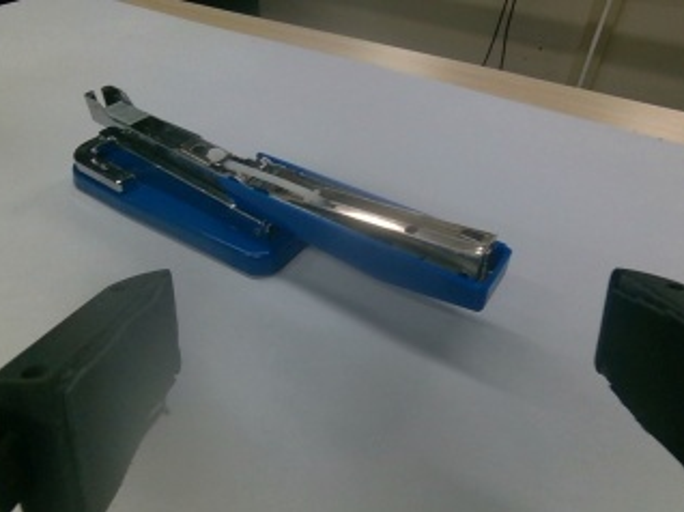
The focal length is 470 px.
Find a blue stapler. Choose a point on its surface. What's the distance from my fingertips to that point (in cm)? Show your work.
Where the fingertips would meet: at (382, 284), depth ≈ 11.2 cm
Blue stapler: at (250, 209), depth ≈ 19.0 cm
Ahead = object depth − fingertip depth = 19.0 − 11.2 = 7.8 cm
Right of the fingertips ≈ -4.7 cm
Down from the fingertips ≈ -2.6 cm
Total distance = √(ahead² + right² + down²) = √(7.8² + (-4.7)² + (-2.6)²) = 9.5 cm
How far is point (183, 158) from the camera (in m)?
0.204
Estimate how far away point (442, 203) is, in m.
0.229
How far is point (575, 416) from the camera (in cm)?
14.8
